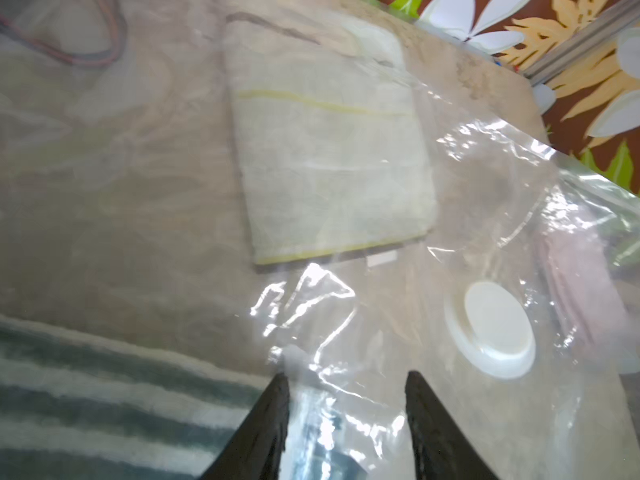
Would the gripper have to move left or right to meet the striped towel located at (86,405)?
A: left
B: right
A
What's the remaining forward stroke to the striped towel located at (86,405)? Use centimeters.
1.7 cm.
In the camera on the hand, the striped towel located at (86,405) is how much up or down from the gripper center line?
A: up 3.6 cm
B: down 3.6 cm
B
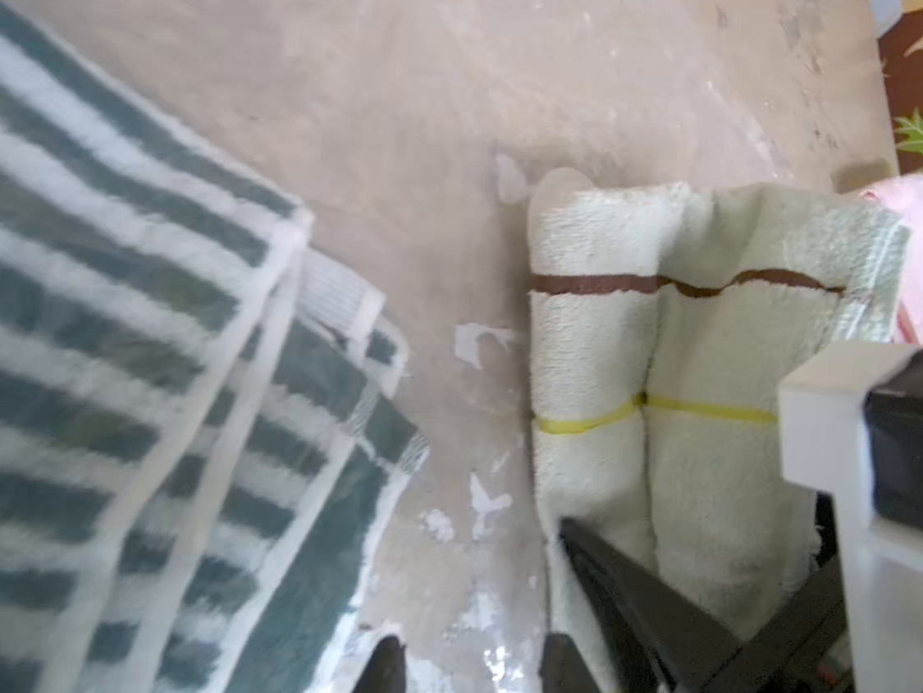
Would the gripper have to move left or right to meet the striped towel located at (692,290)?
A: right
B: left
A
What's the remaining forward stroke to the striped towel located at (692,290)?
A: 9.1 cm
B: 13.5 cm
B
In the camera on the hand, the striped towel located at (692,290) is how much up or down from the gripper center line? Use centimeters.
Up 1.4 cm.
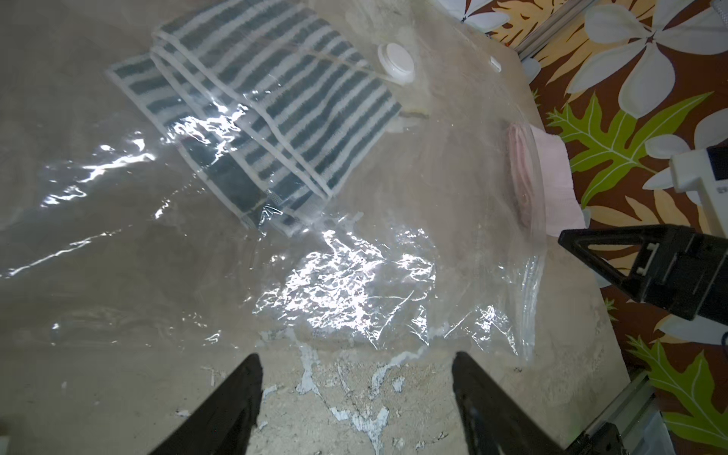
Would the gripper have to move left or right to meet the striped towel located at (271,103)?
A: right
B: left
B
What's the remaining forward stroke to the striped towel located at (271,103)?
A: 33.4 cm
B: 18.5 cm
B
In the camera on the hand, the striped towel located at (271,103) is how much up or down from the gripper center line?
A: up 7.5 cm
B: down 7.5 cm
A
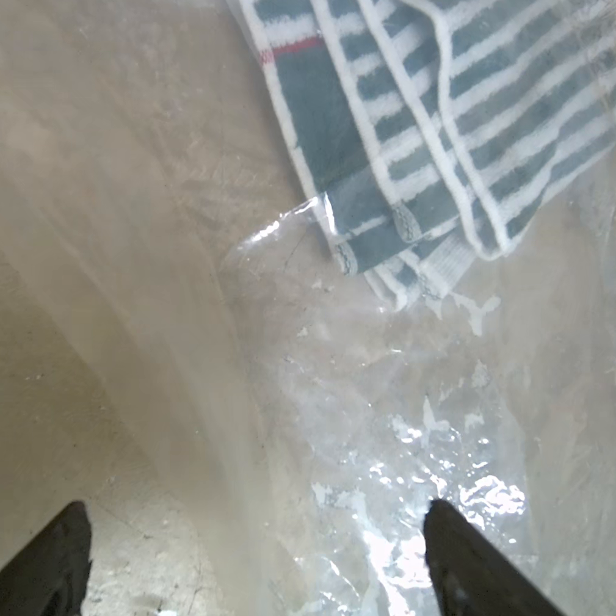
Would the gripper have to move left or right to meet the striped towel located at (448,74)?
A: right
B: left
A
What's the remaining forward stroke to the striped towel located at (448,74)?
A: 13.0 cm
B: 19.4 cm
A
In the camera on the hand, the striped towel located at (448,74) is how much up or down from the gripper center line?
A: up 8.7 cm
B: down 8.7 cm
A
